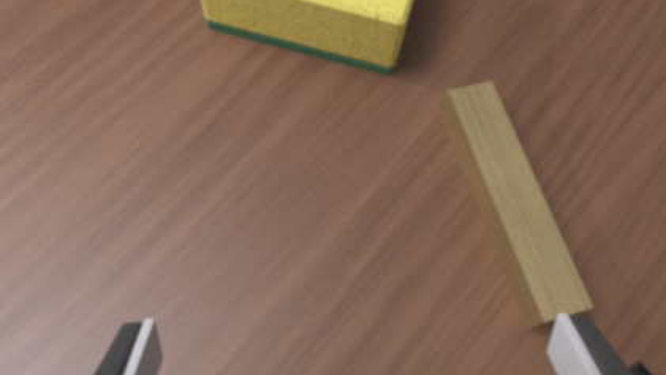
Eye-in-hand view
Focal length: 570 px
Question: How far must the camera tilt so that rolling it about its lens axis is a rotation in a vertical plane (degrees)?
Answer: 65

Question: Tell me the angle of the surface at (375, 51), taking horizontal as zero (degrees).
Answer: 90

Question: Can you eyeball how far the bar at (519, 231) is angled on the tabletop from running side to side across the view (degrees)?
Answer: 74

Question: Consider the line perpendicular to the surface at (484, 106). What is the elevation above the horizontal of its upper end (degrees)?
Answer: 90

